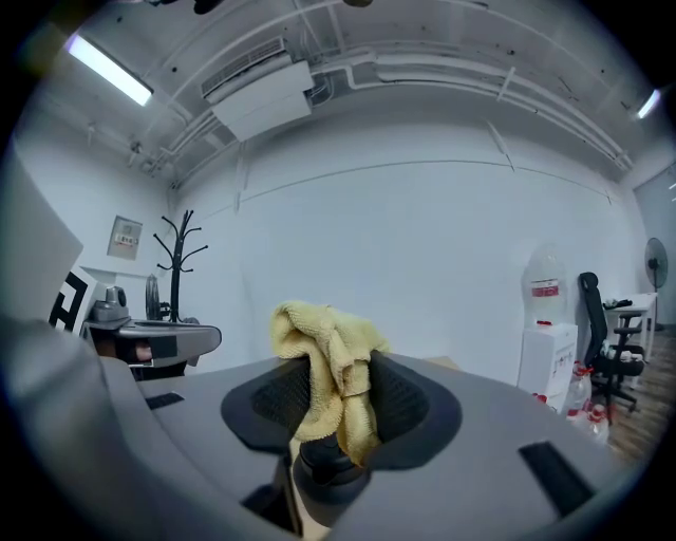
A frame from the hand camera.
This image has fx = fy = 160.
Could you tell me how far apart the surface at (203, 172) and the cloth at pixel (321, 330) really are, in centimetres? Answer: 336.3
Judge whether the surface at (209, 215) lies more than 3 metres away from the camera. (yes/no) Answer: no
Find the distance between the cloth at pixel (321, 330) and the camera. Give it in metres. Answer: 0.076
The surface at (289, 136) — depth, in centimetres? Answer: 153.6
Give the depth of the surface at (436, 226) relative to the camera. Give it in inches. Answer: 39.7
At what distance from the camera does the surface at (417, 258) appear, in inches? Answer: 39.8
